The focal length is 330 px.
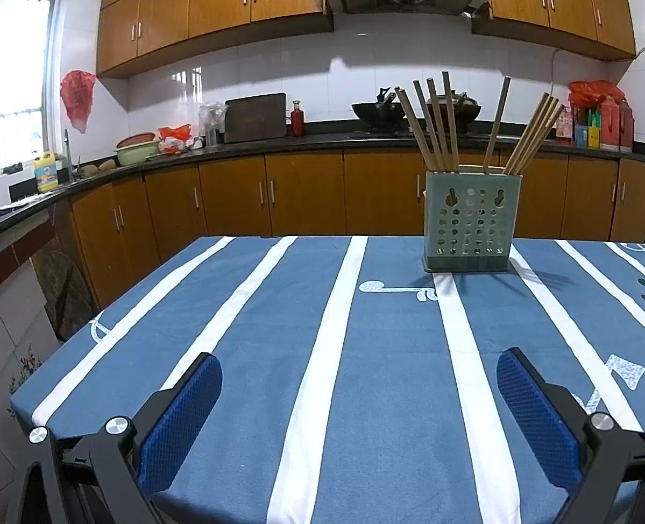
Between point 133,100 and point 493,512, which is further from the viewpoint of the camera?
point 133,100

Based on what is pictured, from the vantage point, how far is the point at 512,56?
5.180 feet

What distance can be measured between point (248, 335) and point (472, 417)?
0.764 ft

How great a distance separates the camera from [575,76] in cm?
151.6

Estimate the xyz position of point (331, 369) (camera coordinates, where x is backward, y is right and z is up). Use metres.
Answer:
(-0.285, 0.007, -0.095)

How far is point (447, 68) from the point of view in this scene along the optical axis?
170.0 centimetres

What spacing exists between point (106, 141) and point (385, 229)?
2042mm

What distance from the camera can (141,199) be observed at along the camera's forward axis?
5.410 feet

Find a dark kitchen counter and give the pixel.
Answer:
[306, 139]

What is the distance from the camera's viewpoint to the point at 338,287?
1.407ft

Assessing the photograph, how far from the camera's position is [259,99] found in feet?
6.27

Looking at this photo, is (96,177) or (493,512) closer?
(493,512)

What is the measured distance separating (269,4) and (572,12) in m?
1.76

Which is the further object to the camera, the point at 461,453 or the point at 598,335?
the point at 598,335

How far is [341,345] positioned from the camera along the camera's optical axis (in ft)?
1.04

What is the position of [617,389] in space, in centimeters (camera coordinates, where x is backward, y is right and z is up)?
(-19.0, 25.7, -11.7)

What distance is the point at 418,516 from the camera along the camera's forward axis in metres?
0.15

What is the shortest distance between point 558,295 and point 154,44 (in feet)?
7.49

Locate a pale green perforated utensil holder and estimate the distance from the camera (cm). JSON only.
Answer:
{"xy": [467, 224], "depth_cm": 41.6}
